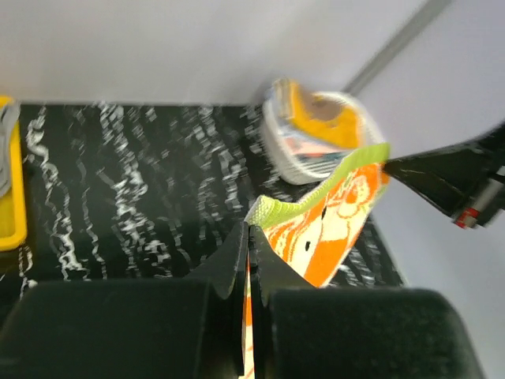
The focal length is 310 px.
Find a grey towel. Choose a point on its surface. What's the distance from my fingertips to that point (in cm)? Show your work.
Where the fingertips would meet: pixel (249, 232), depth ≈ 14.9 cm
Grey towel: pixel (9, 112), depth ≈ 45.8 cm
Ahead = object depth - fingertip depth = 45.8 - 14.9 = 30.9 cm
Right of the fingertips ≈ -36.5 cm
Down from the fingertips ≈ -14.0 cm
Distance = √(ahead² + right² + down²) = √(30.9² + (-36.5)² + (-14.0)²) = 49.8 cm
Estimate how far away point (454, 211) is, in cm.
27.8
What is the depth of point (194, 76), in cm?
65.7
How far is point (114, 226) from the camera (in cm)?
52.8
